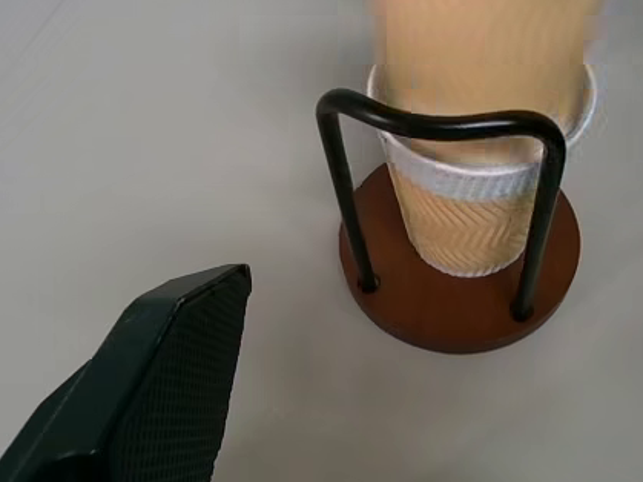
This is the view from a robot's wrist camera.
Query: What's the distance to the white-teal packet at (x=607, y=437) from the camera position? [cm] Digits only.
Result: not in this picture
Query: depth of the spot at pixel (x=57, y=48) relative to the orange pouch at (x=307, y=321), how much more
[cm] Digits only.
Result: not in view
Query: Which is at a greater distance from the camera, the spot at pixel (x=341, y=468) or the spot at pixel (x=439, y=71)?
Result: spot at pixel (x=341, y=468)
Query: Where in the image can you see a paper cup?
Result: (x=468, y=214)
